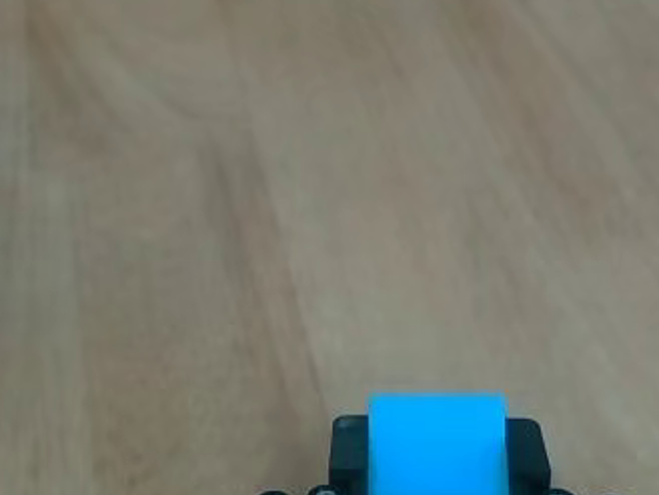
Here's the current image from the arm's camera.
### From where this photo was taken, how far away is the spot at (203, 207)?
about 25.5 cm

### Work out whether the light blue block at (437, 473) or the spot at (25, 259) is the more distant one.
the spot at (25, 259)

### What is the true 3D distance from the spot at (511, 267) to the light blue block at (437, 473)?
about 8.2 cm

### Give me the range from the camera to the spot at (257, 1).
about 31.1 cm

